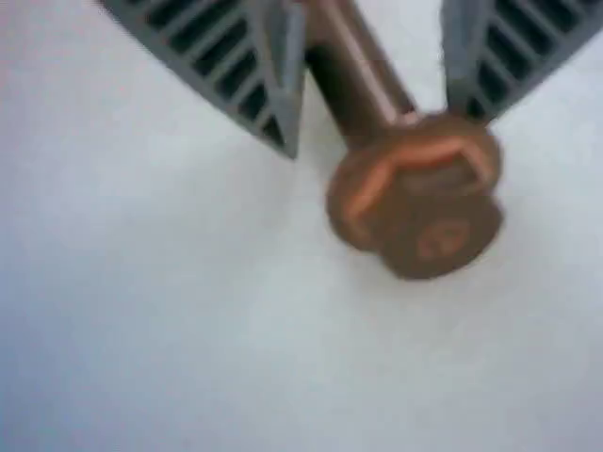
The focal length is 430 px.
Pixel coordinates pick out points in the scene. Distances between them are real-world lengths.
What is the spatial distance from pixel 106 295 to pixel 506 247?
13.0 centimetres

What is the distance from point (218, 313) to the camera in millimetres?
149

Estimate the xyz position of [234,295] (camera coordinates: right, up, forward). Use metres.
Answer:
(-0.019, -0.025, 0.145)

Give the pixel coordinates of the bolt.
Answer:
(414,201)

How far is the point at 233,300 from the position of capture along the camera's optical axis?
14.6cm

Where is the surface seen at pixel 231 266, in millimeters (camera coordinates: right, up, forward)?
(-19, -15, 139)

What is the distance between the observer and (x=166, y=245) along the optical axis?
137 millimetres

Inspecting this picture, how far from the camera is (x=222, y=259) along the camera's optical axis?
0.14m

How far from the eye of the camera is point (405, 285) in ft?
0.44

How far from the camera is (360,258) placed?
13.1 centimetres

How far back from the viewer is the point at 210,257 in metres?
0.14

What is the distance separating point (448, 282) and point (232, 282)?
0.225 feet

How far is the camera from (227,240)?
0.439 feet
